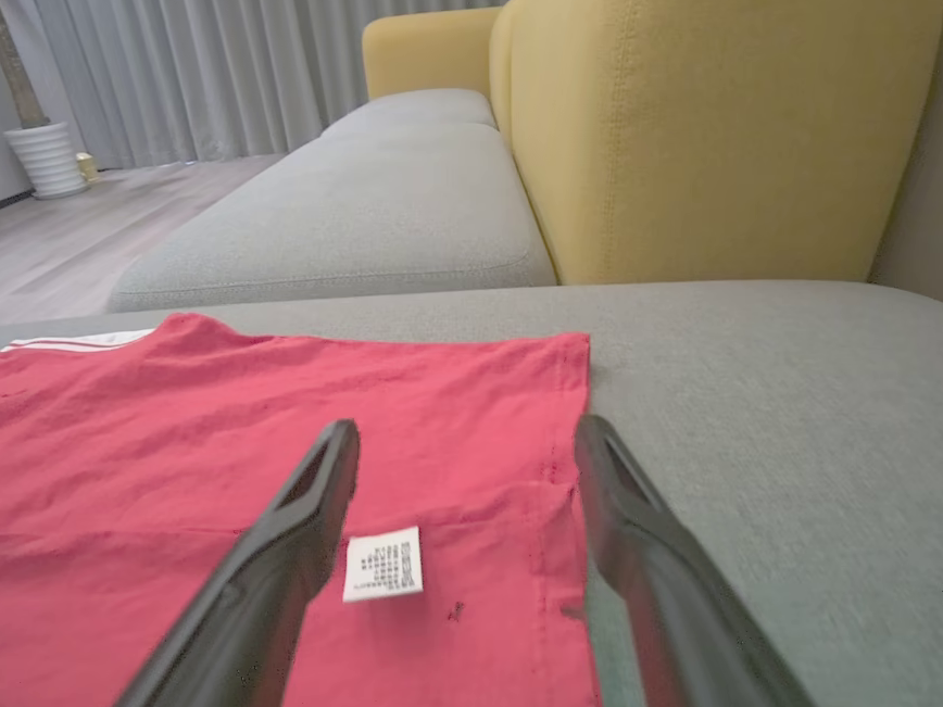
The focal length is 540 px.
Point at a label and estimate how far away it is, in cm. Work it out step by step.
Location: (381, 565)
Edge pixels: (347, 568), (420, 559)
Apparent span = sqrt((420 - 347)^2 + (568 - 559)^2) = 74 px
Real span: about 2.6 cm
Depth = focal length * real span / apparent span = 540 * 2.6 / 74 = 19.0 cm
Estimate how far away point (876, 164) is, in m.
0.486
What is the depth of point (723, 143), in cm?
47.7
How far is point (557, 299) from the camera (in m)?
0.415
